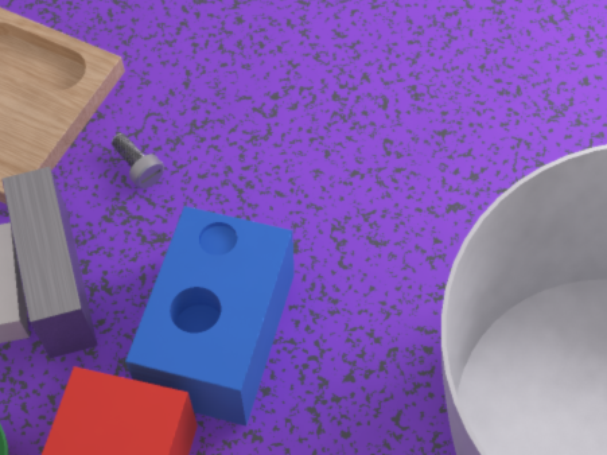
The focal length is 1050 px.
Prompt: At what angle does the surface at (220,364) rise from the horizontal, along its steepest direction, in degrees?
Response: About 0°

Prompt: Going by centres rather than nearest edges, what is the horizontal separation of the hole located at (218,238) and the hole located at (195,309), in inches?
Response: About 1.9in

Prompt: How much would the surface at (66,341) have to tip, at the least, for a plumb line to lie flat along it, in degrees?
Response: About 0°

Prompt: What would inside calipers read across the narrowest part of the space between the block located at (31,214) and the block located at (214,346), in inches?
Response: About 1.4in

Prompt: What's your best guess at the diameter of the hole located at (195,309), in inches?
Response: About 1.2in

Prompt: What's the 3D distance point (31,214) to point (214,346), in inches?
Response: About 5.7in

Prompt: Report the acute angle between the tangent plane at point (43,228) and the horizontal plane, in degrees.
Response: About 0°

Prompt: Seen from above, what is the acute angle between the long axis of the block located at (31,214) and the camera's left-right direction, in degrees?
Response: About 74°

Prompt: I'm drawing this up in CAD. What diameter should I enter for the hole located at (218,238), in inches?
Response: About 0.9in

